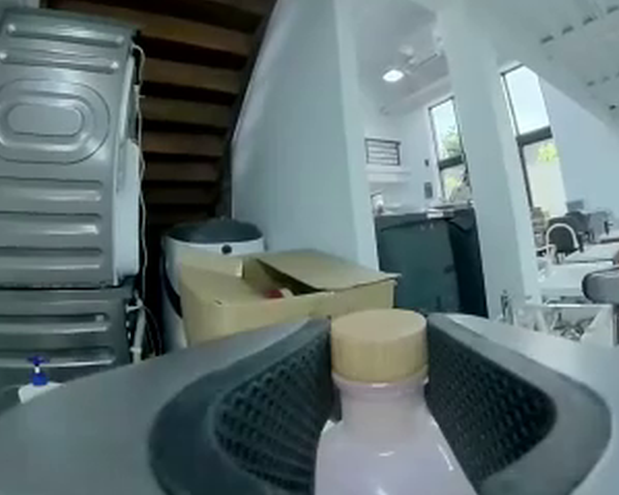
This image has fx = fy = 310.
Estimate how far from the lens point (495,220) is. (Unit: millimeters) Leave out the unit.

1497

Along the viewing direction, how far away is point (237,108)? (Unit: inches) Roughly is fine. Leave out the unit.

79

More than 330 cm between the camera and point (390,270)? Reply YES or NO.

NO

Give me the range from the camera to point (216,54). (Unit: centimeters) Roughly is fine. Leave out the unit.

166

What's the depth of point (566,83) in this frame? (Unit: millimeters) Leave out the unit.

2627

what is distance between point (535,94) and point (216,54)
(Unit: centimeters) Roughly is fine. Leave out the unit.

636

